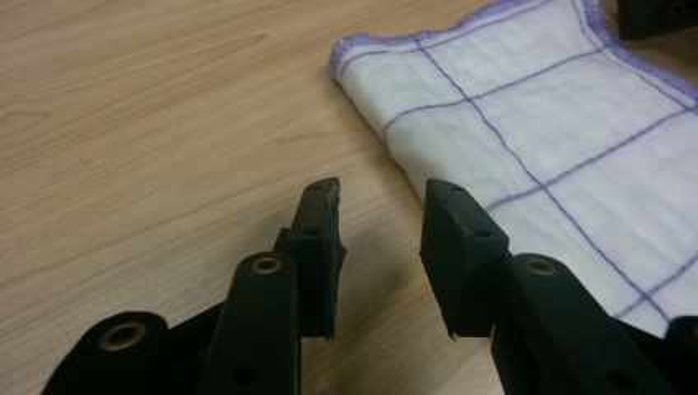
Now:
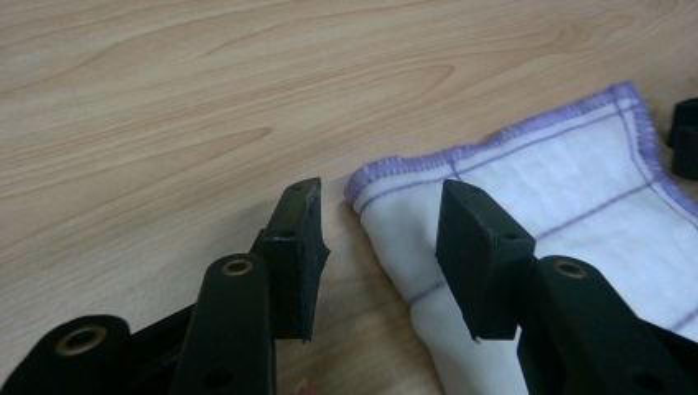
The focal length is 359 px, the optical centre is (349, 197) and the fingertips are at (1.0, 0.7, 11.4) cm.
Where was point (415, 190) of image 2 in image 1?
[384, 56]
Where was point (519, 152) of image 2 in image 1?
[477, 31]
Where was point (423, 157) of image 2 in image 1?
[392, 37]
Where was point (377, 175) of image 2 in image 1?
[351, 44]
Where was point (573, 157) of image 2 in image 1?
[527, 32]
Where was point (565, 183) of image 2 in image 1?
[520, 51]
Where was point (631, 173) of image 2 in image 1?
[581, 42]
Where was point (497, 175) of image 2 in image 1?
[458, 48]
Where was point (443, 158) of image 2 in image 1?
[410, 38]
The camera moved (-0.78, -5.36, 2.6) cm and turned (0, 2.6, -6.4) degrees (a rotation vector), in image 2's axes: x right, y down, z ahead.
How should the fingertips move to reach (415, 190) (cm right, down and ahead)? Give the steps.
Match in image 1: (384, 56)
Lens distortion: small
Corrected for the turn = (384, 56) rotated by (0, -2.6, 6.4) degrees = (383, 60)
Parallax in y = 60 − 190 = -130 px
Pixels from centre = 60 − 197 = -137 px
Depth = (focal length × move down − pixels from centre × move ahead) ÷ parallax = (359 × (-5.36) − (-137) × 2.6) ÷ (-130) = (-1924.24 − (-356.2)) ÷ (-130) = -1568.04 ÷ (-130) = 12.1 cm
Right of the camera = (x − centre x) × depth ÷ focal length = (415 − 349) × 12.1 ÷ 359 = 2.2 cm
Down from the camera = (y − centre y) × depth ÷ focal length = (190 − 197) × 12.1 ÷ 359 = -0.2 cm
Offset = (right, down, depth) − fingertips = (2.2, -0.2, 12.1) − (1.0, 0.7, 11.4) = (1.2, -0.9, 0.7) cm
Between the fingers? maybe
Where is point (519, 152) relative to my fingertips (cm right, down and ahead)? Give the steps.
Match in image 1: (477, 31)
Lens distortion: small
Corrected for the turn = (477, 31) rotated by (0, -2.6, 6.4) degrees = (476, 48)
Parallax in y = 48 − 152 = -104 px
Pixels from centre = 48 − 197 = -149 px
Depth = (focal length × move down − pixels from centre × move ahead) ÷ parallax = (359 × (-5.36) − (-149) × 2.6) ÷ (-104) = (-1924.24 − (-387.4)) ÷ (-104) = -1536.84 ÷ (-104) = 14.8 cm
Right of the camera = (x − centre x) × depth ÷ focal length = (519 − 349) × 14.8 ÷ 359 = 7.0 cm
Down from the camera = (y − centre y) × depth ÷ focal length = (152 − 197) × 14.8 ÷ 359 = -1.9 cm
Offset = (right, down, depth) − fingertips = (7.0, -1.9, 14.8) − (1.0, 0.7, 11.4) = (6.0, -2.6, 3.4) cm
Between the fingers? no
